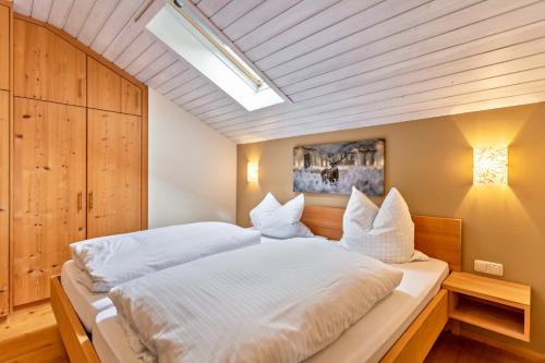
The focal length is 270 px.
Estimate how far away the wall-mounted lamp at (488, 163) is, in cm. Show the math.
Endpoints: (490, 146), (490, 184)
Physical size ≈ 26.6 cm
Size in pixels = 184 - 146 = 38 px
Depth = focal length · physical size / size in pixels = 270 · 26.6 / 38 = 189.0 cm
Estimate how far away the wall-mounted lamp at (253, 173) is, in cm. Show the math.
Endpoints: (252, 160), (252, 182)
Physical size ≈ 29.9 cm
Size in pixels = 182 - 160 = 22 px
Depth = focal length · physical size / size in pixels = 270 · 29.9 / 22 = 367.0 cm
